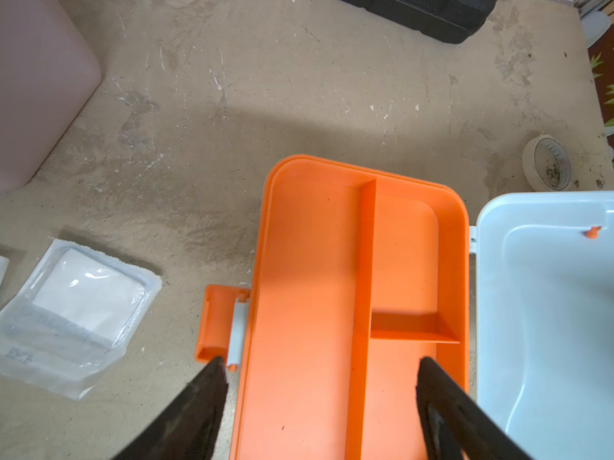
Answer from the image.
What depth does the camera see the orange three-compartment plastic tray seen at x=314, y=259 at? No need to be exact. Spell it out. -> seven inches
